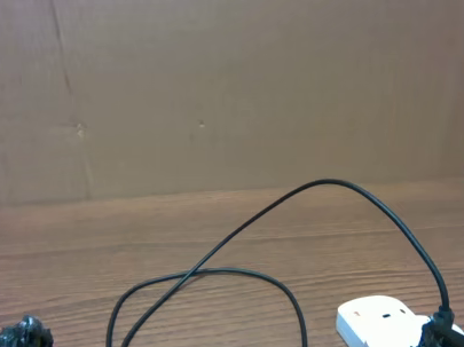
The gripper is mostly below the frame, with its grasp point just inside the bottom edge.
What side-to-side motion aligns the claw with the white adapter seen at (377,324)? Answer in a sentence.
The left/right gap between the gripper fingers and the white adapter seen at (377,324) measures 11.8 centimetres right.
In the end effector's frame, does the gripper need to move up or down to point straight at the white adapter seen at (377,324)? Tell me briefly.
It's down in the gripper's frame.
